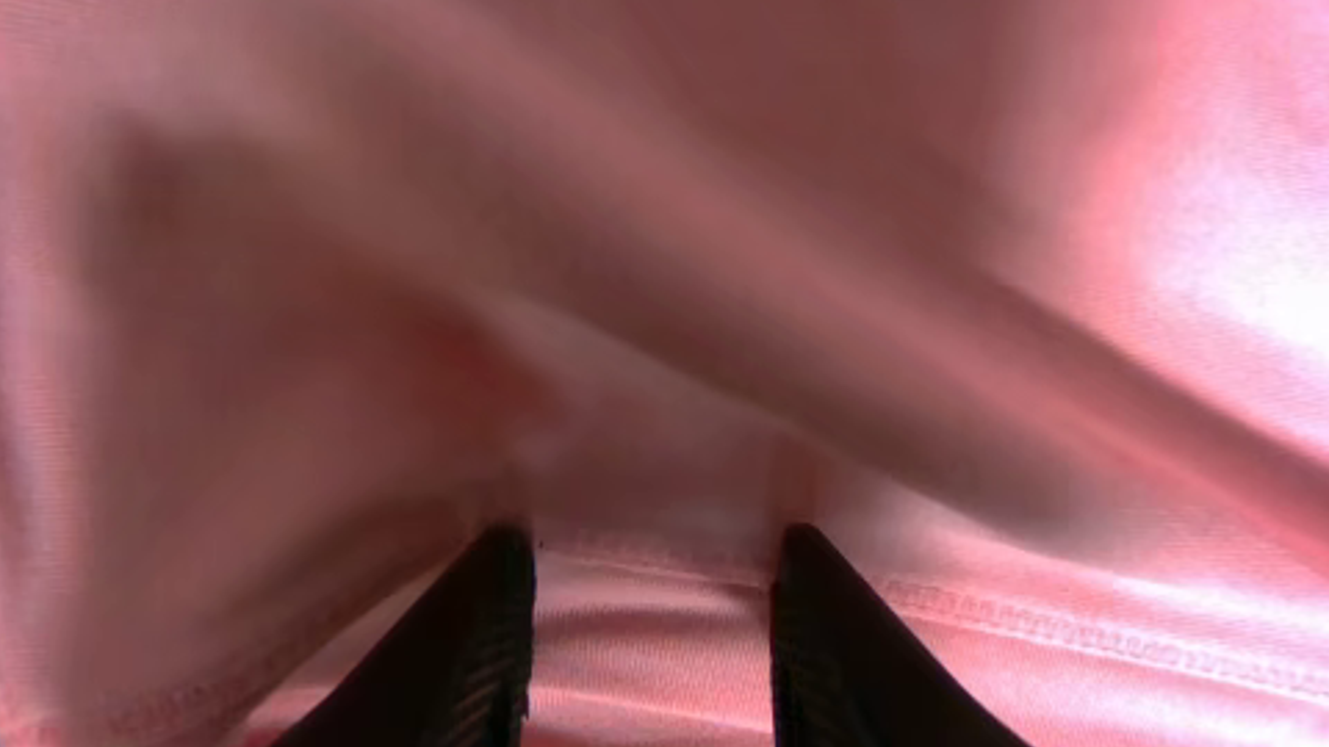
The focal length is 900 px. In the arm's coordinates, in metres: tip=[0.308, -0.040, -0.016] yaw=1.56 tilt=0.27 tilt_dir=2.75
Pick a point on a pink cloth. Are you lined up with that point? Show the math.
Pink cloth: pixel (665, 153)
Where the gripper would land: (624, 565)
Error right in the image ≈ 0.004 m
Error up in the image ≈ 0.044 m
Image right, in the arm's axes = (cos(yaw), sin(yaw)) = (cos(1.56), sin(1.56)) = (0.011, 1.000)
Image up, in the arm's axes = (-sin(yaw), cos(yaw)) = (-1.000, 0.011)
Move = error right * image right + error up * image up = 0.004 * (0.011, 1.000) + 0.044 * (-1.000, 0.011) = (-0.044, 0.004) m
New position = tip + move = (0.308, -0.040) + (-0.044, 0.004) = (0.264, -0.036) m
Length of the move = sqrt((-0.044)^2 + 0.004^2) = 0.044 m
Lined up (within 0.02 m)? 0.044 >= 0.02, so no
